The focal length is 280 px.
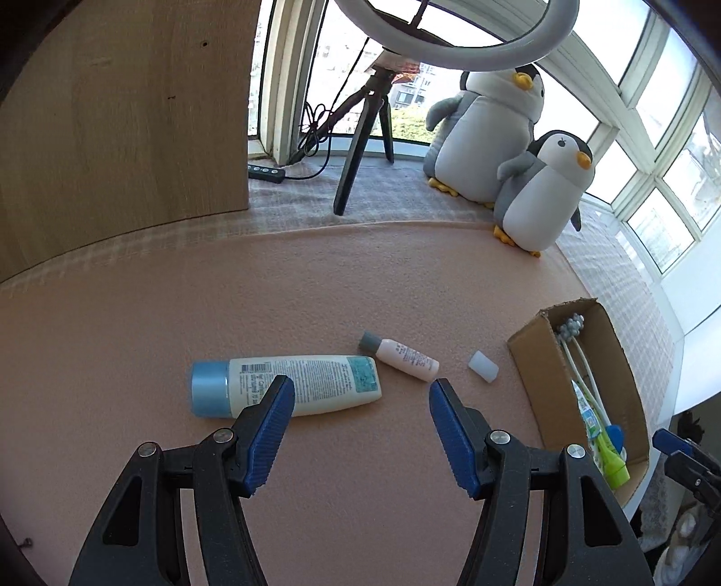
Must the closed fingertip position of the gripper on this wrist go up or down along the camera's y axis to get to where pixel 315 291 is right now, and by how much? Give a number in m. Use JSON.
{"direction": "up", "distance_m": 0.050}

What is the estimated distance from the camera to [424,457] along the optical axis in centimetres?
20.3

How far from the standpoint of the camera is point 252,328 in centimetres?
22.9

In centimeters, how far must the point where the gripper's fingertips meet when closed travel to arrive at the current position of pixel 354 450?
10.0

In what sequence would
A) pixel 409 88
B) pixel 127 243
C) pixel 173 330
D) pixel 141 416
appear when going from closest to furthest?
pixel 141 416 < pixel 173 330 < pixel 127 243 < pixel 409 88

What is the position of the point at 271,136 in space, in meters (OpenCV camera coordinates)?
(-0.136, -0.254, 0.340)

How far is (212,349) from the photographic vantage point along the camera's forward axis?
209 mm

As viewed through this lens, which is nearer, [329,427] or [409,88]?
[329,427]

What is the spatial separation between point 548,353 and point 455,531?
186mm

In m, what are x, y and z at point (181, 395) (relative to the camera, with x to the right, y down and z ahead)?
(-0.146, 0.071, 0.182)

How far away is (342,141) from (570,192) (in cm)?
37.7

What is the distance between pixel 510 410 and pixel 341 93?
0.446m

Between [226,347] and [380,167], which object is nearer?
[226,347]

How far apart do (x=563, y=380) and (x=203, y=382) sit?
0.304 m

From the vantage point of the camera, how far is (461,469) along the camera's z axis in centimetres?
7.2

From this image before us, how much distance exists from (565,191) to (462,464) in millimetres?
401

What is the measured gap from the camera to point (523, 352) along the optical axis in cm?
26.0

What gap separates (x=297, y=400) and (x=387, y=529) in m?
0.126

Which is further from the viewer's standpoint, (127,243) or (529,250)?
(529,250)

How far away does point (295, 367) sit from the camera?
19.5 centimetres

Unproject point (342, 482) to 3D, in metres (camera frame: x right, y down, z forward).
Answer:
(-0.015, 0.131, 0.179)

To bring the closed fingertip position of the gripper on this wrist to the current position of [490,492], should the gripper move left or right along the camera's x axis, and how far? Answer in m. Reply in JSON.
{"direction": "right", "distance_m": 0.034}

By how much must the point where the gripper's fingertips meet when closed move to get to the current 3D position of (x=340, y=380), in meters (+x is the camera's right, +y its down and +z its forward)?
(-0.016, 0.019, 0.069)

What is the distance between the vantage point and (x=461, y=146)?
0.366 metres

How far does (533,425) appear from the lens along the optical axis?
0.237m

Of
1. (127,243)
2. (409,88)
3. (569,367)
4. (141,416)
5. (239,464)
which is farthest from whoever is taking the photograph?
(409,88)

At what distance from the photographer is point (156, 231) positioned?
0.843ft
